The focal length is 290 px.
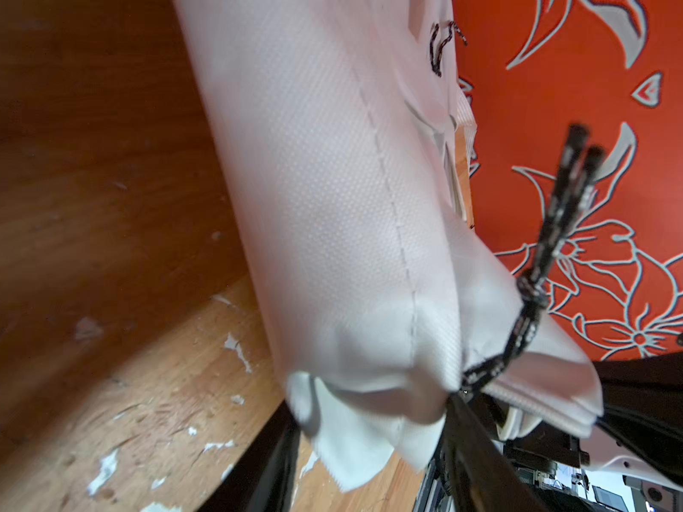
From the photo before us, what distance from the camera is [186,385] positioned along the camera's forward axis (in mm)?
124

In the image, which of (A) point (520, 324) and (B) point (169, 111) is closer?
(A) point (520, 324)

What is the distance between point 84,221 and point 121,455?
0.075m

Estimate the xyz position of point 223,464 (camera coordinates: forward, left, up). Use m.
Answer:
(0.137, 0.051, -0.087)

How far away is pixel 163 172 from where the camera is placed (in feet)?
0.379

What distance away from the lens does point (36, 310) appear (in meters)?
0.092

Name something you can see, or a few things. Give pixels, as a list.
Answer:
- black cord [546,239]

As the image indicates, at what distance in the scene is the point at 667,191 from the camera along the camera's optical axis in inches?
16.01

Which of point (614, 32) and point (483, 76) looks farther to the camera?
point (483, 76)

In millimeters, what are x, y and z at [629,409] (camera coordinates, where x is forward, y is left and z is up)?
(109, -119, -59)

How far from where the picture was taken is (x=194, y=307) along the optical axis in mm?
126

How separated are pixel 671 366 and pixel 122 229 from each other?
21.8 cm

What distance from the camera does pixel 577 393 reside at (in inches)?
3.90

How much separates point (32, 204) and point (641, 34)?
0.642m

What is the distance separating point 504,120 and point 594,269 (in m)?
0.321

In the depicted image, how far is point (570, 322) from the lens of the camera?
0.580 meters

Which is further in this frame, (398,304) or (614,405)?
(614,405)

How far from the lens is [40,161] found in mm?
91
